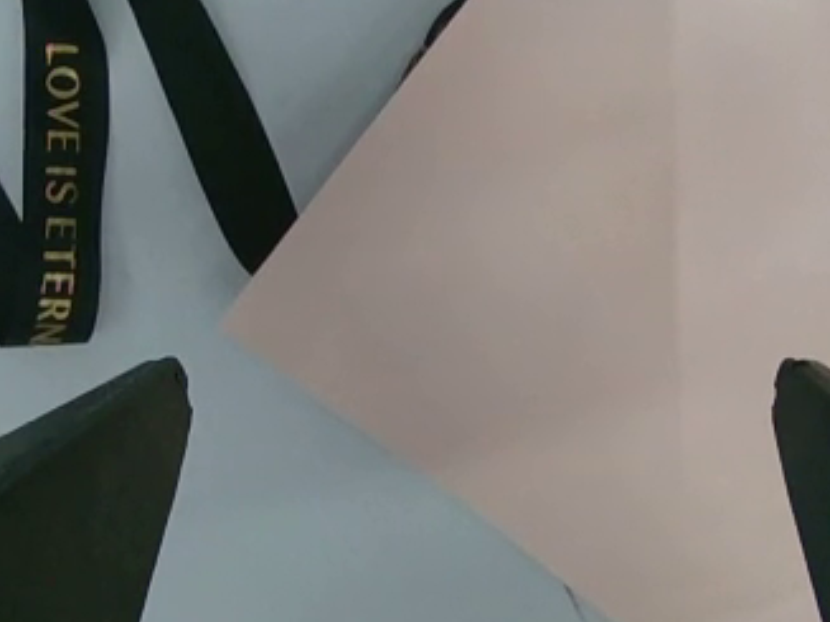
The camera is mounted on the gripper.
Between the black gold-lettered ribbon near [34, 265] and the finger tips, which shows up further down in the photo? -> the finger tips
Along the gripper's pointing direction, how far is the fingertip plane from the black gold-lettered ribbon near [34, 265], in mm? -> 111
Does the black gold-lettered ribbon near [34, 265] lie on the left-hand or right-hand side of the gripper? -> left
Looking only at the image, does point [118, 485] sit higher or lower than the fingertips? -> lower
